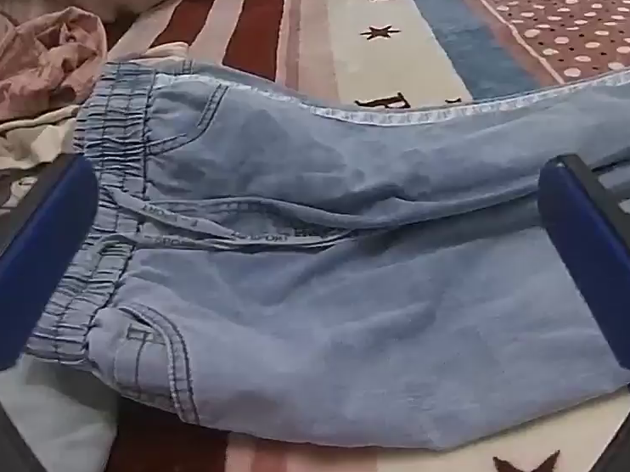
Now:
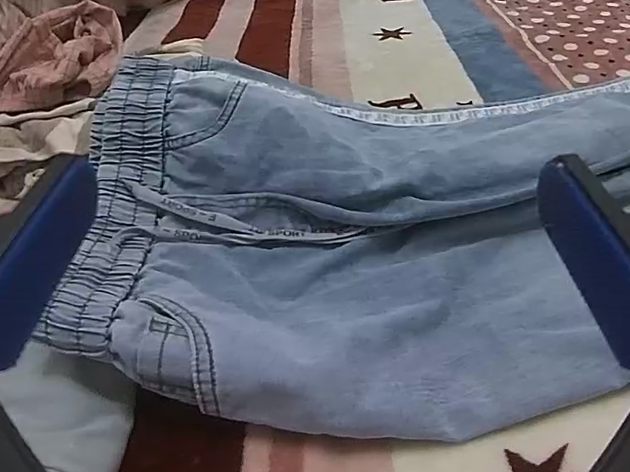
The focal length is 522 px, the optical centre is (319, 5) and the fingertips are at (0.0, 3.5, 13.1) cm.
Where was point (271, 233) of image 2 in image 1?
[253, 238]
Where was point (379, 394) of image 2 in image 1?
[361, 401]
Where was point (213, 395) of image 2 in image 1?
[191, 403]
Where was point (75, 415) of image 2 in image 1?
[59, 424]
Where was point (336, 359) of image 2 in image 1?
[317, 366]
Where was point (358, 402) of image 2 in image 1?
[340, 410]
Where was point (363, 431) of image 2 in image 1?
[346, 440]
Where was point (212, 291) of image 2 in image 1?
[193, 298]
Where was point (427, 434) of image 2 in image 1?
[411, 441]
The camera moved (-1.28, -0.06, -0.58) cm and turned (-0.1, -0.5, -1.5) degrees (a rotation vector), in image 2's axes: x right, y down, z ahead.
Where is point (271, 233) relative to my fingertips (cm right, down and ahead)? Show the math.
Match in image 1: (253, 238)
Lens distortion: too large to triangulate
Depth ≈ 34.2 cm
Right of the camera ≈ -3.4 cm
Down from the camera ≈ 16.1 cm
Offset = (right, down, depth) - fingertips = (-3.4, 16.1, 34.2) - (0.0, 3.5, 13.1) = (-3.4, 12.6, 21.1) cm
Would the fingertips close on that exact spot? no
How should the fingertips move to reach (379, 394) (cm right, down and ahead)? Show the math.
Match in image 1: (361, 401)
Lens distortion: too large to triangulate
Depth ≈ 20.2 cm
Right of the camera ≈ 2.9 cm
Down from the camera ≈ 19.0 cm
Offset = (right, down, depth) - fingertips = (2.9, 19.0, 20.2) - (0.0, 3.5, 13.1) = (2.9, 15.5, 7.1) cm
Would the fingertips close on that exact spot? no
